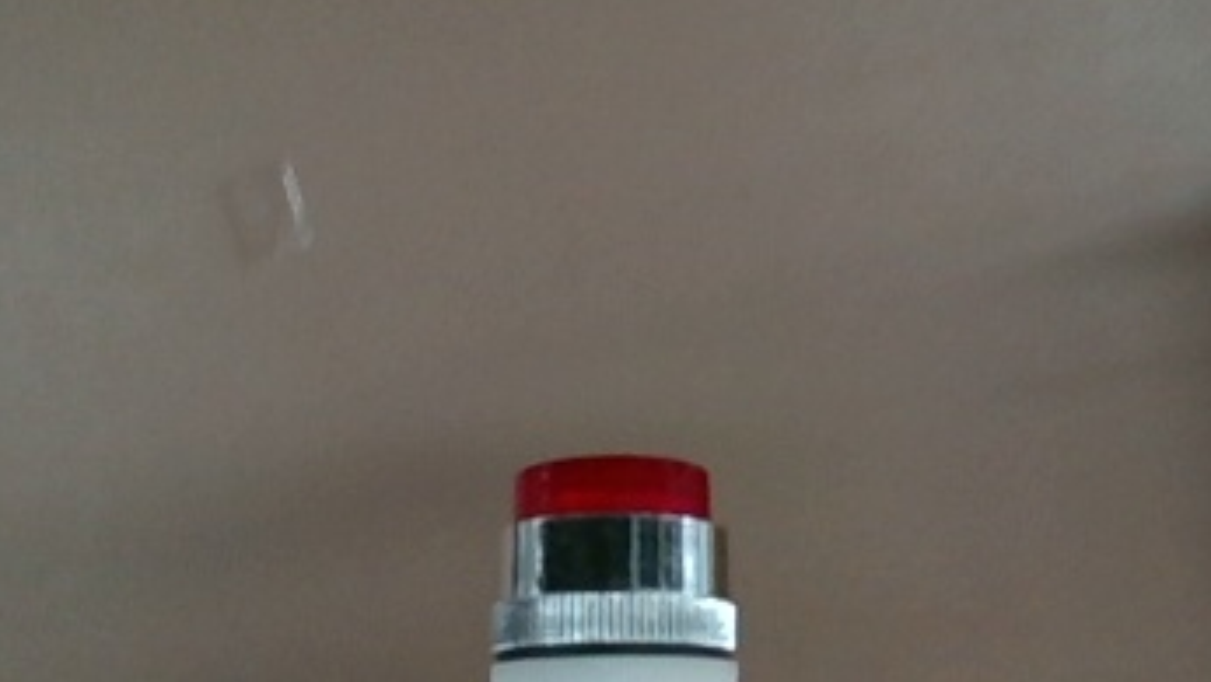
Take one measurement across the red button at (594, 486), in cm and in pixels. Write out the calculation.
Actual size ≈ 2.3 cm
Endpoints: (515, 488), (708, 484)
Size in pixels = √((708 - 515)² + (488 - 484)²) = 193 px
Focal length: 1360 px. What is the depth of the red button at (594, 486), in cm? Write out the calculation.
Distance from the camera = focal length · actual size / size in pixels = 1360 · 2.3 / 193 = 16.2 cm
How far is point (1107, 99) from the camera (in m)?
0.419
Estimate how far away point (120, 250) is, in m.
0.440
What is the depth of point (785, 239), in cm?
43.0
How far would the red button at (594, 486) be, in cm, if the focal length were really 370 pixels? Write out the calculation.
Distance from the camera = focal length · actual size / size in pixels = 370 · 2.3 / 193 = 4.4 cm
